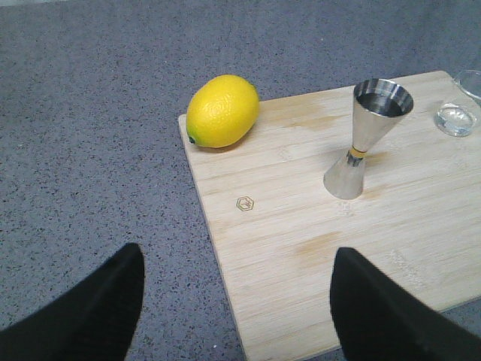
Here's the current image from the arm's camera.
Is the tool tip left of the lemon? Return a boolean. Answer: False
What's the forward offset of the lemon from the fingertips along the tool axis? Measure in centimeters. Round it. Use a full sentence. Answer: For the fingertips to be even with the lemon, the arm must advance 26cm.
